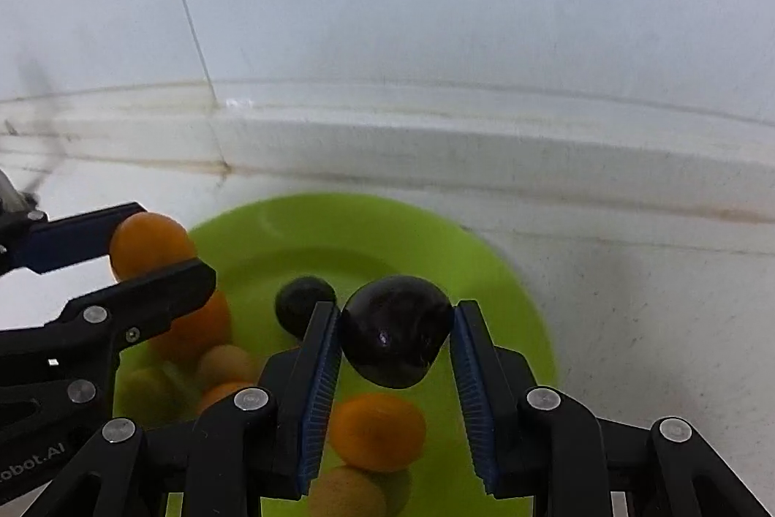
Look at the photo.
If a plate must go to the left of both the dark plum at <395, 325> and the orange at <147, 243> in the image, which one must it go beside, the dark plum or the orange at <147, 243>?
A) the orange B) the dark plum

A) the orange

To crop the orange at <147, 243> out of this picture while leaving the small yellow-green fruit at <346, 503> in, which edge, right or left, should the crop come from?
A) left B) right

A) left

